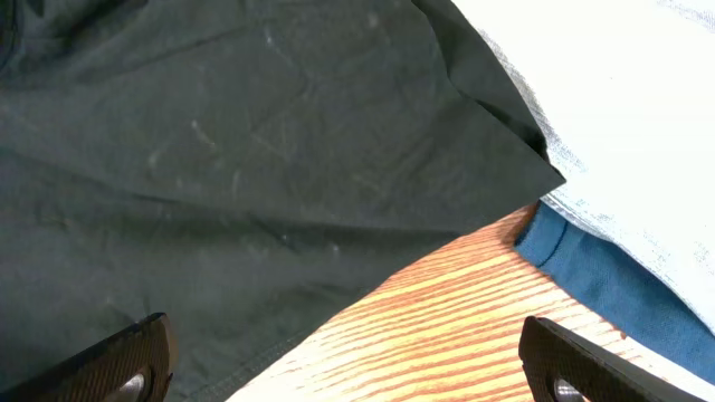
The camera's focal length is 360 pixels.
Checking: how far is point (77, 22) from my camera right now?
approx. 24.2 centimeters

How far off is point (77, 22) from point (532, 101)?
approx. 29.9 centimeters

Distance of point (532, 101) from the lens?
approx. 21.1 centimeters

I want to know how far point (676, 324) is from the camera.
approx. 21.1 centimeters

